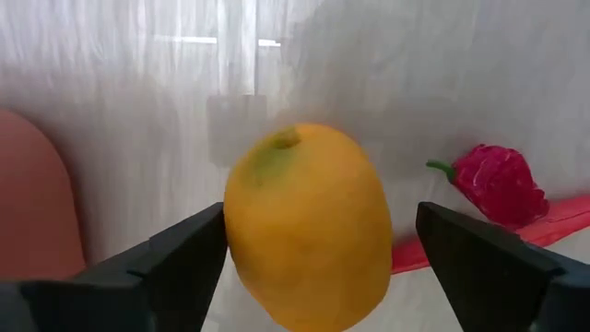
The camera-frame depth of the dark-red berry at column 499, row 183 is 0.105 meters.
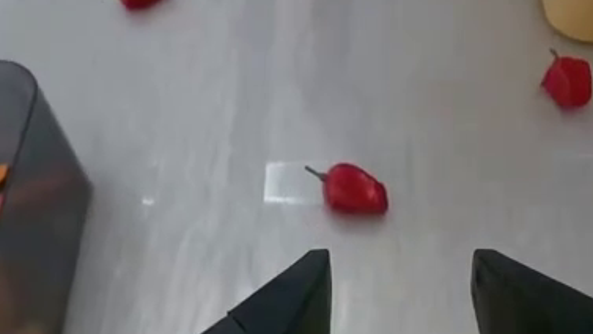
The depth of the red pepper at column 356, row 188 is 0.282 meters.
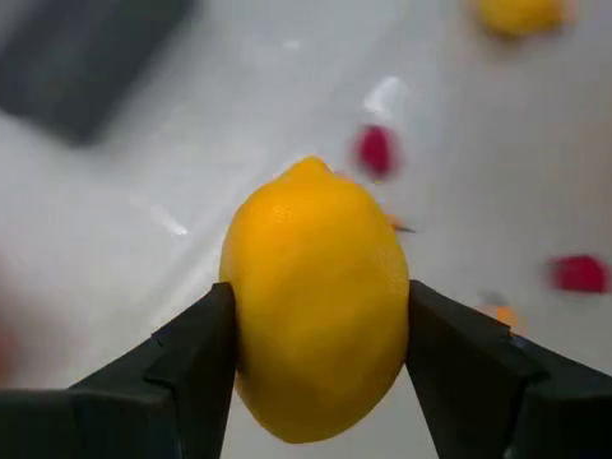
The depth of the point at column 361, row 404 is 0.098 meters.
